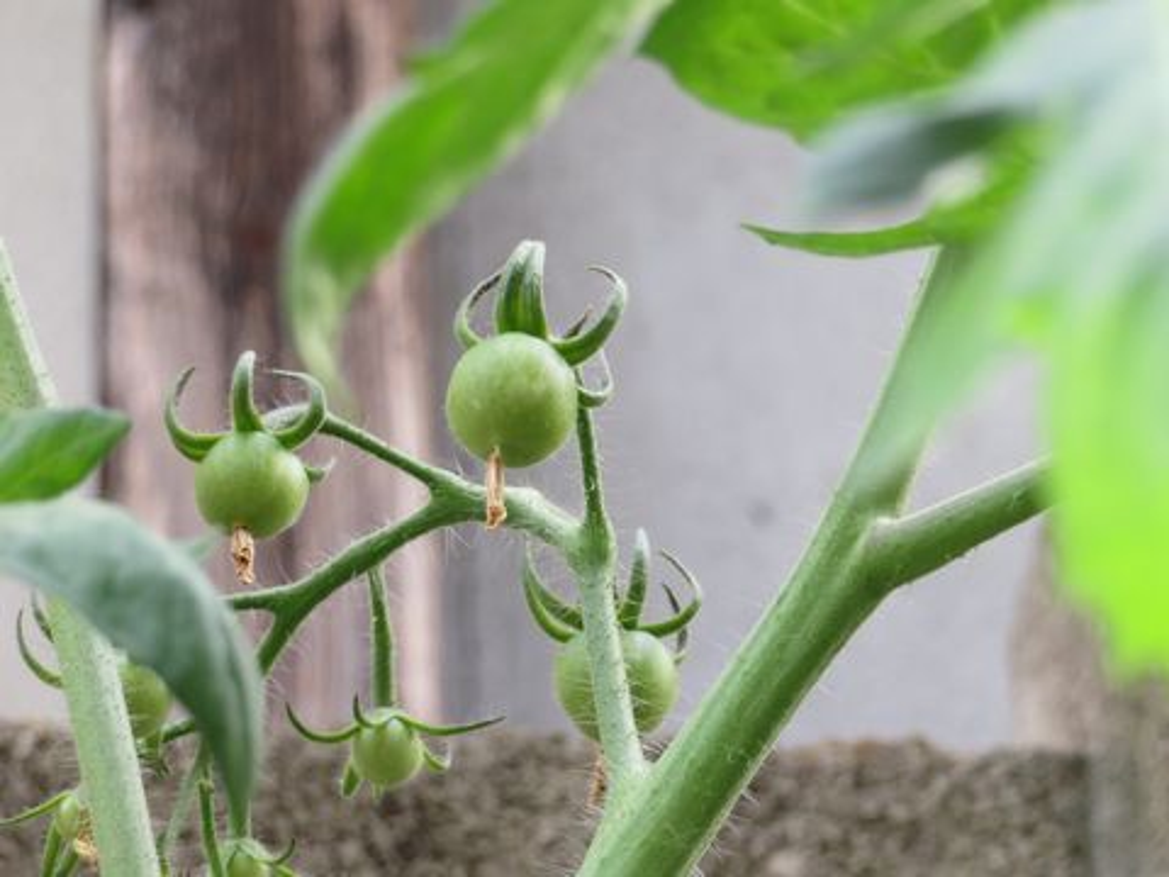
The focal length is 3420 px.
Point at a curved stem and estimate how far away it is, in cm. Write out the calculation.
Pixel: (602, 622)
Edges: (583, 408), (622, 792)
Size in the image = sqrt((622 - 583)^2 + (792 - 408)^2) = 386 px
Physical size: about 4.1 cm
Depth = focal length * physical size / size in the image = 3420 * 4.1 / 386 = 36.3 cm
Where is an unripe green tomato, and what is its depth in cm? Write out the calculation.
Pixel: (512, 400)
Edges: (451, 376), (575, 420)
Size in the image = sqrt((575 - 451)^2 + (420 - 376)^2) = 132 px
Physical size: about 1.3 cm
Depth = focal length * physical size / size in the image = 3420 * 1.3 / 132 = 33.7 cm
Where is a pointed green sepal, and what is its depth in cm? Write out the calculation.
Pixel: (636, 583)
Edges: (627, 629), (644, 529)
Size in the image = sqrt((644 - 627)^2 + (629 - 529)^2) = 101 px
Physical size: about 1.2 cm
Depth = focal length * physical size / size in the image = 3420 * 1.2 / 101 = 40.6 cm
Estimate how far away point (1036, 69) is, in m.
0.20
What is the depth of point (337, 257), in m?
0.20
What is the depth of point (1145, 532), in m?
0.19
